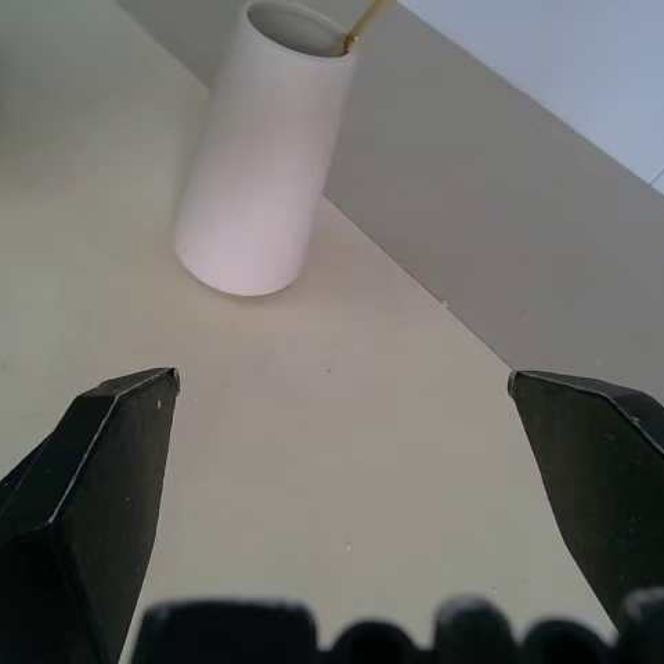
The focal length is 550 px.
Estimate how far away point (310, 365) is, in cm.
32.4
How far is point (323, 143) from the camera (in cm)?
26.3
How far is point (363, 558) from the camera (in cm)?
25.8
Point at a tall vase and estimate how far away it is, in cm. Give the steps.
Position in the image: (260, 154)
Opposite edges: (203, 132), (328, 167)
Size in pixels = sqrt((328 - 203)^2 + (167 - 132)^2) = 130 px
Actual size ≈ 6.7 cm
Depth = focal length * actual size / size in pixels = 550 * 6.7 / 130 = 28.3 cm
